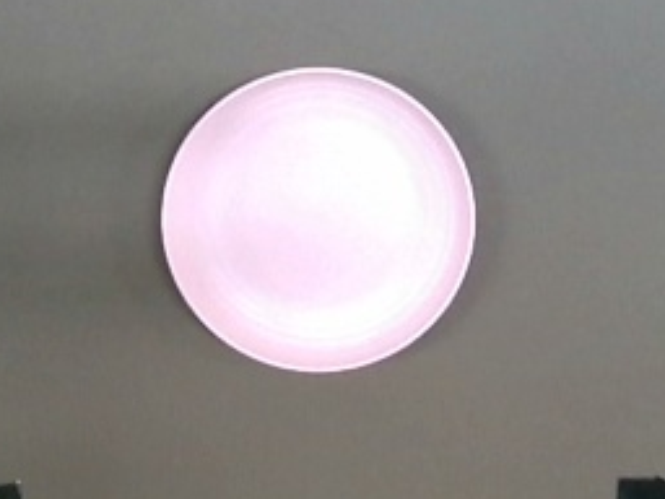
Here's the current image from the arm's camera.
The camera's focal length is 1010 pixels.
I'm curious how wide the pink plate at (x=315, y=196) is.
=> 19.6 cm wide.
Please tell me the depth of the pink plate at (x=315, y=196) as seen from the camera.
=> Roughly 64.4 cm.
